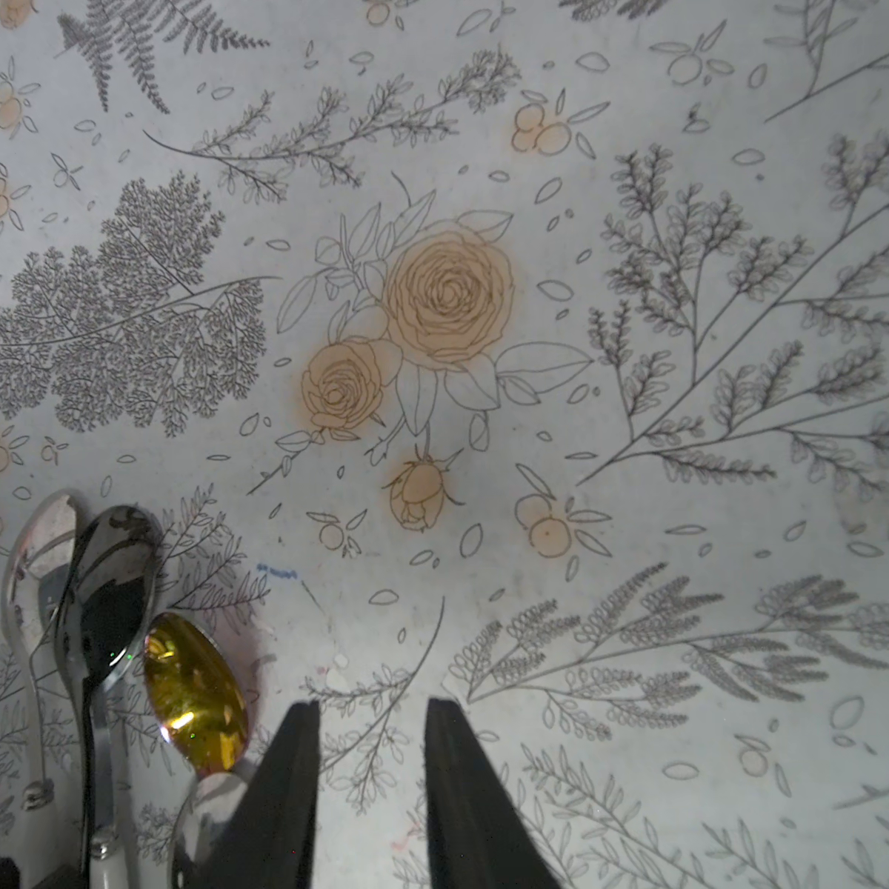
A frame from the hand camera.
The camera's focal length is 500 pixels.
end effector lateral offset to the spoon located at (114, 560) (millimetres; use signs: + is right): -86
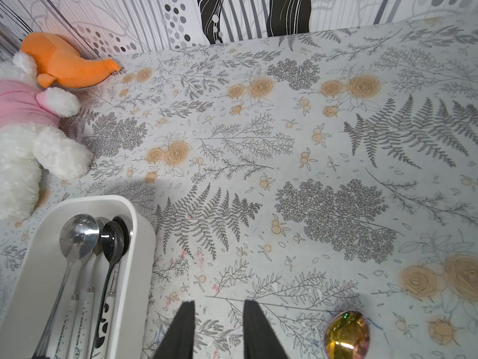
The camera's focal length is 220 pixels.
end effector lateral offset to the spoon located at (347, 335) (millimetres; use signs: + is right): 115
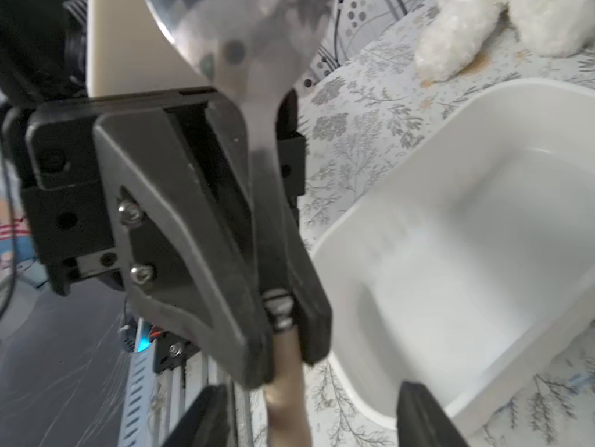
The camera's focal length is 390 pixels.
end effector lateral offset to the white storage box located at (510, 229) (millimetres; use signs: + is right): 152
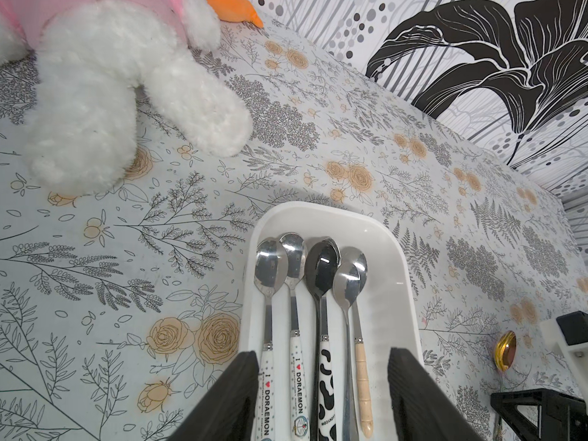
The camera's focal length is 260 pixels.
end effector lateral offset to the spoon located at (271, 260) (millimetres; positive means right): -48
